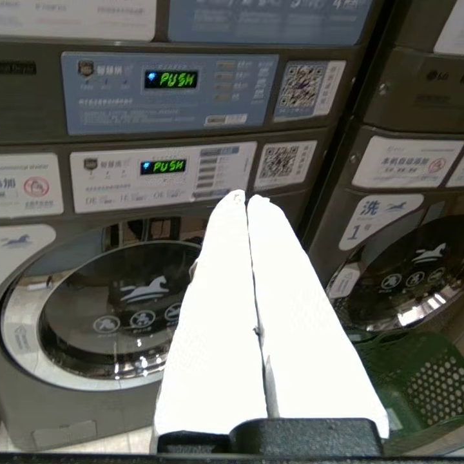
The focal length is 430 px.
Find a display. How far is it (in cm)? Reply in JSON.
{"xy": [159, 79], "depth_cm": 53.9}
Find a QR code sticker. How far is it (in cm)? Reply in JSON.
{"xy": [305, 75], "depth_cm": 61.4}
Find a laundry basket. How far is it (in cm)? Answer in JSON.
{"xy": [434, 395], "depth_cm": 134.6}
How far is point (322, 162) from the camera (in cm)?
83.2
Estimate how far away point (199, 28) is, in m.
0.513
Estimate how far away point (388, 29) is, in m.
0.643
